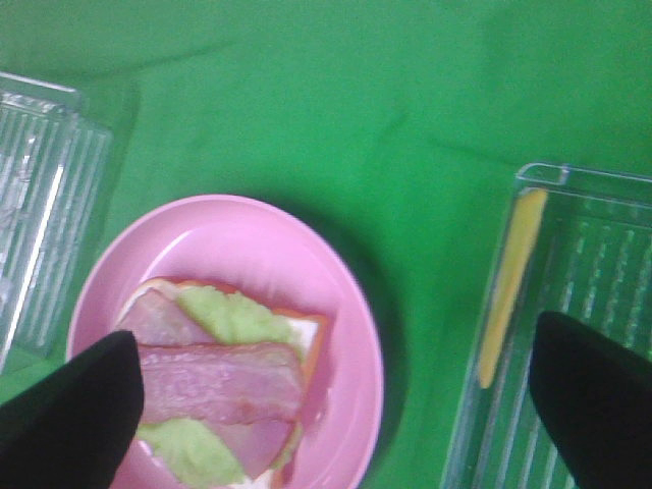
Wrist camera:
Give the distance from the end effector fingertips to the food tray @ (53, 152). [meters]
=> 0.342 meters
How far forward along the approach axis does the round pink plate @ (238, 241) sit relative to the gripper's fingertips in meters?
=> 0.201 meters
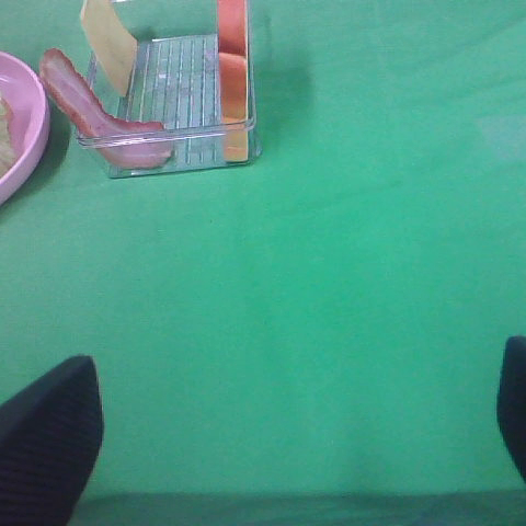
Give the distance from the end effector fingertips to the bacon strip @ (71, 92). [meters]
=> 0.340 meters
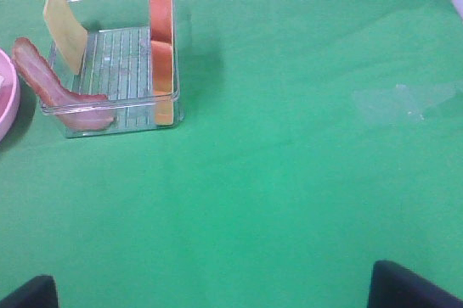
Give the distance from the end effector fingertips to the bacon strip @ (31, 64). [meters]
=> 0.341 meters
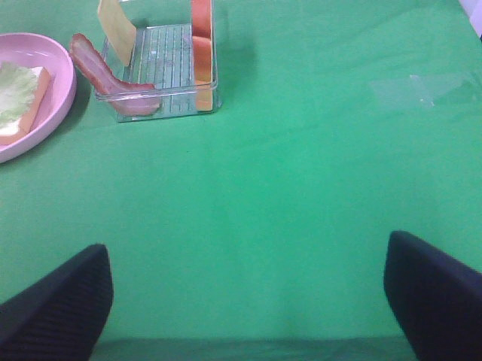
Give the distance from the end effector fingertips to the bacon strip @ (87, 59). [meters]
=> 0.341 meters
